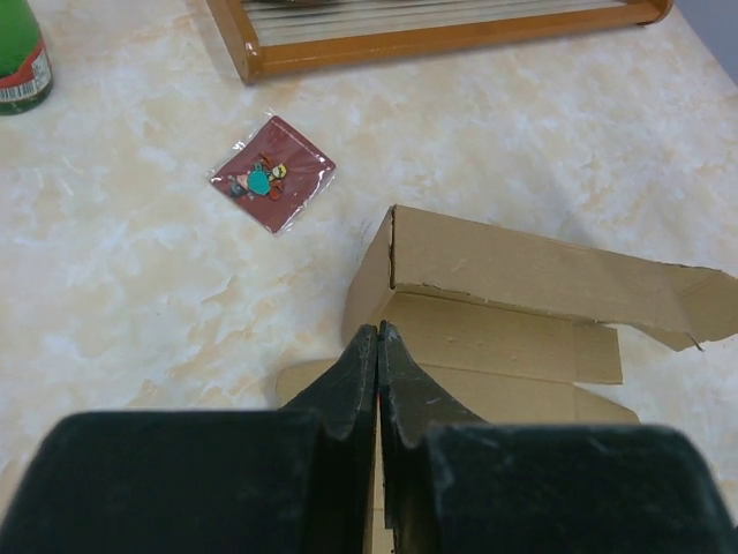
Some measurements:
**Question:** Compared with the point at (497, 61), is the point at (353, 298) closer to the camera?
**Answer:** yes

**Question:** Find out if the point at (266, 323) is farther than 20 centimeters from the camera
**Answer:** yes

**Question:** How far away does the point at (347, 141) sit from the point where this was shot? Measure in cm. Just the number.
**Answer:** 35.5

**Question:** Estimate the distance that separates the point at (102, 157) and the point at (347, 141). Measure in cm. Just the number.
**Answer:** 17.3

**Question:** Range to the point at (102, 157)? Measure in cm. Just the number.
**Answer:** 29.7

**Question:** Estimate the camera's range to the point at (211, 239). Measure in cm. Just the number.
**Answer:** 29.8

